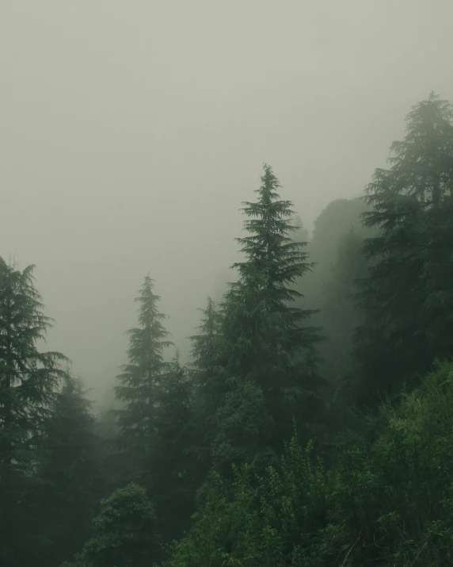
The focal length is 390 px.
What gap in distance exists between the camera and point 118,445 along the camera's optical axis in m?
25.5

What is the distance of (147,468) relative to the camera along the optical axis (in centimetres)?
2092

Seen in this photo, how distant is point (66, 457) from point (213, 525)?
18.9m

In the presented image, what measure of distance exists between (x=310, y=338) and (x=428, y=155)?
1044 cm

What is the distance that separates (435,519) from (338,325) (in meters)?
25.1

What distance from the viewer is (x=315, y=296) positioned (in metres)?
36.7

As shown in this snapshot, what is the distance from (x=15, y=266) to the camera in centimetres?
1756

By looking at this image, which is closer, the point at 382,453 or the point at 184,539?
the point at 382,453

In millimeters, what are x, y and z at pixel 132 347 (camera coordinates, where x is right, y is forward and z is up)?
(-6651, 27516, -4546)

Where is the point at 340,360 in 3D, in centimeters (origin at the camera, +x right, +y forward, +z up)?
(663, 2250, -445)

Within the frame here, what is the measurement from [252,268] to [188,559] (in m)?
11.0

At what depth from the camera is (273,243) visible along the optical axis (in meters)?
16.6

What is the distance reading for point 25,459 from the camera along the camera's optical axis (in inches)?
573

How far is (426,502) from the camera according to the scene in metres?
4.93

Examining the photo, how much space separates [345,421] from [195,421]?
787 centimetres

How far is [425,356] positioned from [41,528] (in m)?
17.4

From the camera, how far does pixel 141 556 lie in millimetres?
13609

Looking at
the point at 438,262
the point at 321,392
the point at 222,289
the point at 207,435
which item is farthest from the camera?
the point at 222,289

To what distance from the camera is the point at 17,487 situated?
49.0 feet

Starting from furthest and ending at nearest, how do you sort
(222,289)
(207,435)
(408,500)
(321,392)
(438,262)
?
(222,289) > (321,392) > (207,435) > (438,262) > (408,500)

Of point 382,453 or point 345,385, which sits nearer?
point 382,453

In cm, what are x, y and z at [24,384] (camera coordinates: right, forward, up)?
(-840, 1617, -419)
